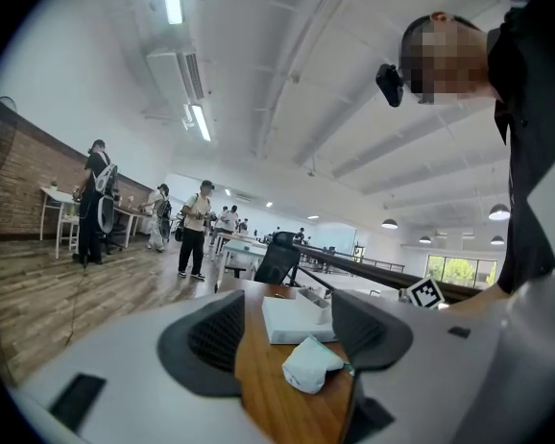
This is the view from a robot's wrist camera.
Prompt: dist the spot at (384, 111) to the spot at (203, 150) (feet)? Reply in plain English.
Response: About 15.1 ft, straight-line.

Prompt: dist the spot at (220, 104) to the spot at (351, 147) (feet)? Reply in plain English.
Response: About 10.5 ft, straight-line.

Prompt: dist the spot at (187, 229) to the spot at (407, 178) (feet)? Reply in plain English.
Response: About 17.9 ft, straight-line.

Prompt: The spot at (384, 111) is how far from the camera (feet)? Reply in plain English.
Response: 5.9 ft.

Prompt: depth from camera for the spot at (407, 178)
Answer in feet. Reply in plain English.
Response: It's about 10.2 ft away.

Prompt: Is the spot at (187, 229) located more distant from the camera compared to the spot at (351, 147)?
Response: no

Prompt: Judging by depth only, is the spot at (220, 104) nearer to the viewer than the spot at (203, 150)?
Response: yes

Prompt: How far off is the spot at (285, 144) from whoever took this picture (feet)? Reply in plain English.
Response: Somewhere near 11.7 ft.

